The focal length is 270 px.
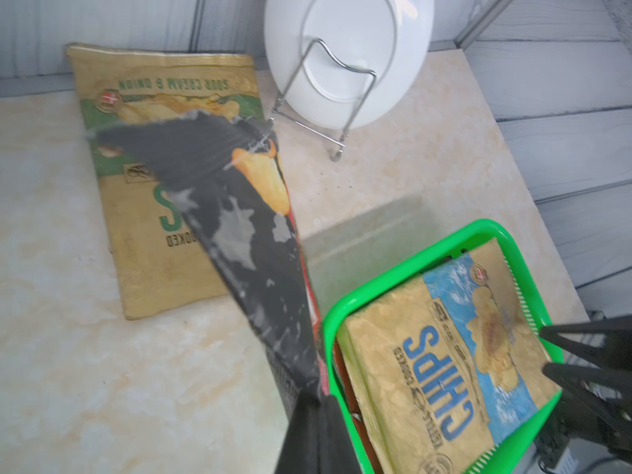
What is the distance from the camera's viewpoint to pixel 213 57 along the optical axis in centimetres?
35.6

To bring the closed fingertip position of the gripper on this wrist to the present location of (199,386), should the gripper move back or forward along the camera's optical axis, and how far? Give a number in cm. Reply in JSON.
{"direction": "forward", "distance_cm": 18.8}

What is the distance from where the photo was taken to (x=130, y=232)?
0.28 m

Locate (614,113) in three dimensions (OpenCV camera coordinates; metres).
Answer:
(0.595, -0.232, 0.562)

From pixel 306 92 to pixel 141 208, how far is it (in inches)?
9.07

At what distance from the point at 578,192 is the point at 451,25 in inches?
17.99

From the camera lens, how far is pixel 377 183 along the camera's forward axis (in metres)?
0.46

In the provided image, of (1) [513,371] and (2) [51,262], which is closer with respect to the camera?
(2) [51,262]

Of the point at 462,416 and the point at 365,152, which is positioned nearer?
the point at 462,416

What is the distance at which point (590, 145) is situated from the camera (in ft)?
1.97

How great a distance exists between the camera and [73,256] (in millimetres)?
263

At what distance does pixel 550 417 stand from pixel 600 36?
0.68 meters

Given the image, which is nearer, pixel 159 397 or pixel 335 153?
pixel 159 397

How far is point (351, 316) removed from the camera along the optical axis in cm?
27.6

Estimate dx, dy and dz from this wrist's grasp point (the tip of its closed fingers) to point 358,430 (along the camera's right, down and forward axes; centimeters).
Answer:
(4.7, 13.6, 18.0)

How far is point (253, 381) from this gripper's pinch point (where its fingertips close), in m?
0.25

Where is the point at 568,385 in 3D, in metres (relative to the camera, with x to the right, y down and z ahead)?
(0.247, 0.136, 0.260)

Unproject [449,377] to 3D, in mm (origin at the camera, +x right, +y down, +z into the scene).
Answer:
(152, 151, 301)

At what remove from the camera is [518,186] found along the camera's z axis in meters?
0.64

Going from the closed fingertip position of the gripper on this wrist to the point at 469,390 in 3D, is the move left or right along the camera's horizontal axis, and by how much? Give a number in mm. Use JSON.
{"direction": "right", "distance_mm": 180}

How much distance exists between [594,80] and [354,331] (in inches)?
28.07

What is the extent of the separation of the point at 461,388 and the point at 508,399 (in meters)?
0.09

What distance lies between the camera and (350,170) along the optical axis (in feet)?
1.44

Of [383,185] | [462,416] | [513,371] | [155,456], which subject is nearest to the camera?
[155,456]

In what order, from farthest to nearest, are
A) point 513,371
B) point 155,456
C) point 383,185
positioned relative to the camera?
point 383,185 > point 513,371 > point 155,456

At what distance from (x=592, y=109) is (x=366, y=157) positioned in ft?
1.70

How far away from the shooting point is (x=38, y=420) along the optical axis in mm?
222
